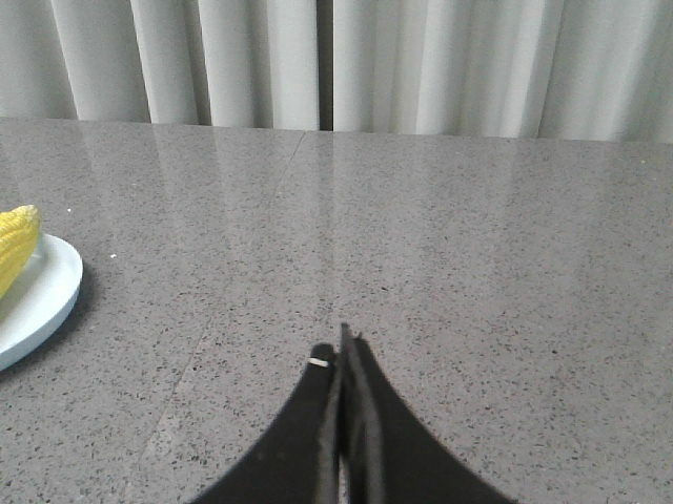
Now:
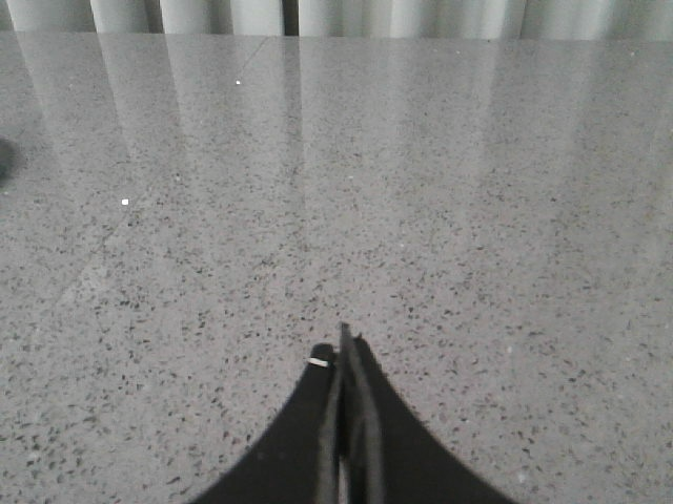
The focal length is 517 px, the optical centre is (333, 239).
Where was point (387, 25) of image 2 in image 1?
[413, 124]
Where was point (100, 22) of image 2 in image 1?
[155, 114]
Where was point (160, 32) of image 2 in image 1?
[208, 124]
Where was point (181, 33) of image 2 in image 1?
[227, 126]
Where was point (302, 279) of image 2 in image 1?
hidden
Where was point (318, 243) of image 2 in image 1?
hidden
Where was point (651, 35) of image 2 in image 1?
[664, 138]
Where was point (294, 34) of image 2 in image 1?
[329, 129]
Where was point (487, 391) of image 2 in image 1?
out of view
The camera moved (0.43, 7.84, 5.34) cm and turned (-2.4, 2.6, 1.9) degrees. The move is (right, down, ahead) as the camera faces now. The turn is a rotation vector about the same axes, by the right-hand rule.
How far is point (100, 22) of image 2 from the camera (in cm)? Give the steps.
Match in image 1: (155, 114)
Lens distortion: small
With the camera's turn undone = (155, 114) rotated by (2.4, -2.6, -1.9) degrees = (122, 95)
Parallax in y = 95 - 22 = 73 px
Pixels from centre = 95 - 239 = -144 px
Depth = (focal length × move down - pixels from centre × move ahead) / parallax = (517 × 7.84 - (-144) × 5.34) / 73 = (4053.28 - (-768.96)) / 73 = 4822.24 / 73 = 66.1 cm
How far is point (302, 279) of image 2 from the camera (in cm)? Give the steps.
Match in image 1: hidden, so can't triangulate
Estimated depth ≈ 23.5 cm
